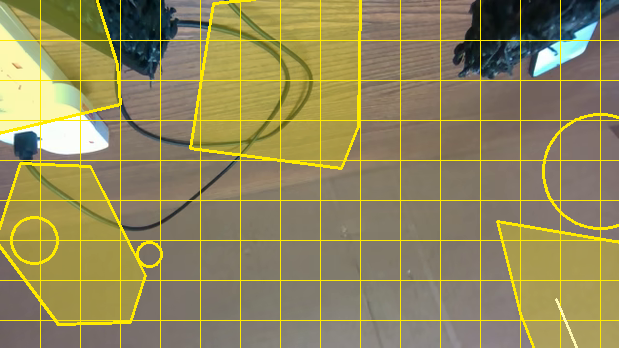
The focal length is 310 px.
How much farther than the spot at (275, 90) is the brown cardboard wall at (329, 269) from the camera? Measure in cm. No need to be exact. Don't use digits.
twenty-one centimetres
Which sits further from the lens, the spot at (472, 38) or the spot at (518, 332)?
the spot at (518, 332)
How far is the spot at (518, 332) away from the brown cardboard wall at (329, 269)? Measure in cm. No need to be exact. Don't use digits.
thirty-seven centimetres
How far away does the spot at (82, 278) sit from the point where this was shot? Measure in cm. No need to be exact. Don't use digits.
fifty-three centimetres
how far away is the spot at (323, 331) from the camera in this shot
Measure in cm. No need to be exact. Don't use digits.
fifty-four centimetres
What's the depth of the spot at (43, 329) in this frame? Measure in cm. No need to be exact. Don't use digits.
forty-nine centimetres
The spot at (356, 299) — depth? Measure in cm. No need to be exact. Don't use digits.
fifty-seven centimetres
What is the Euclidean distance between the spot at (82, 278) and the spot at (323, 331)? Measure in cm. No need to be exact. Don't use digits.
forty-two centimetres
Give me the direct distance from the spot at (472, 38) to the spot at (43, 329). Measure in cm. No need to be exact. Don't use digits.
sixty-eight centimetres
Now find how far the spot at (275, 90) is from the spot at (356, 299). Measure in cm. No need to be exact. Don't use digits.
forty centimetres
